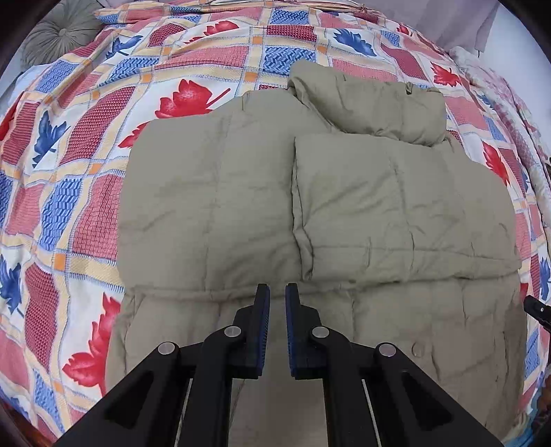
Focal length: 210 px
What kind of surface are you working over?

I am working over a patterned cloth in red, white and blue with stars and leaves.

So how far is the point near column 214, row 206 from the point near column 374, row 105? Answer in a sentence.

The Euclidean distance from the point near column 214, row 206 to the point near column 374, row 105 measures 8.6 in.

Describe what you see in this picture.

A greyish-green garment, partly folded over itself, lies on a cloth with a colorful star and leaf pattern, with dark gripper fingers reaching in from the bottom.

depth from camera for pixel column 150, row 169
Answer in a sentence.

The camera is separated from pixel column 150, row 169 by 6.7 in.

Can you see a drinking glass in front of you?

No, there is no drinking glass in view.

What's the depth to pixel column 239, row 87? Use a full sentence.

The camera's distance to pixel column 239, row 87 comes out to 10.5 in.

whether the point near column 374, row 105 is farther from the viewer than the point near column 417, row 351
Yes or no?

yes

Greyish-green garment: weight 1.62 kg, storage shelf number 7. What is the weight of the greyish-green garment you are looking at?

The greyish-green garment weighs 1.62 kg.

